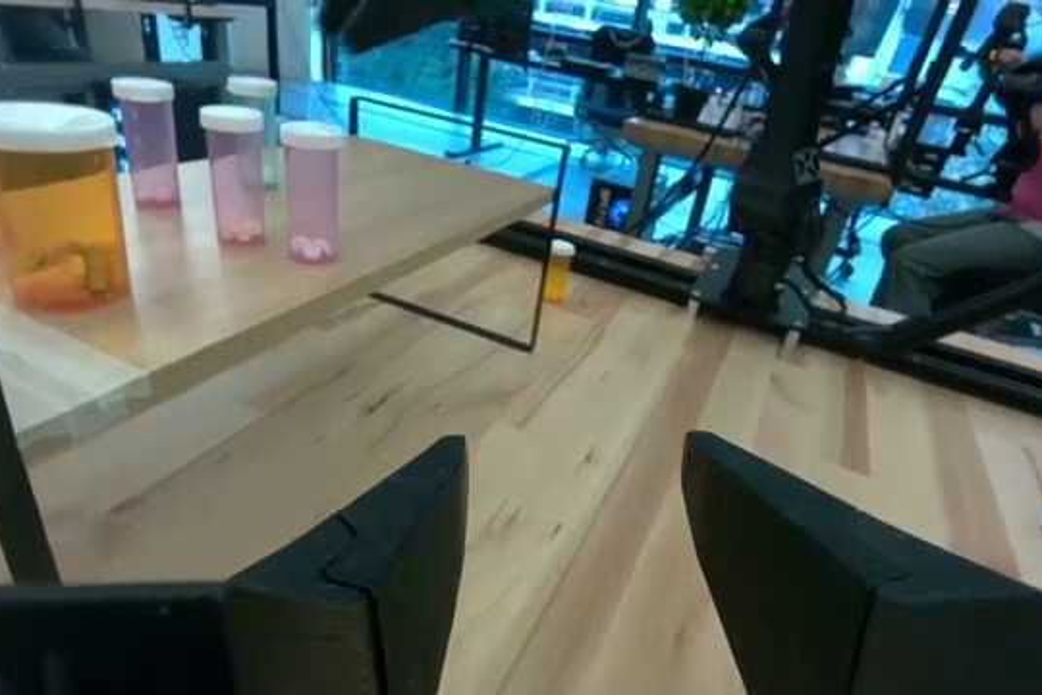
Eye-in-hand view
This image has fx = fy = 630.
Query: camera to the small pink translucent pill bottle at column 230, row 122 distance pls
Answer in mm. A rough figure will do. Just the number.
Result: 279
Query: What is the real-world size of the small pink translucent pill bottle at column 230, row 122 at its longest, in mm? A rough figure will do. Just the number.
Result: 64
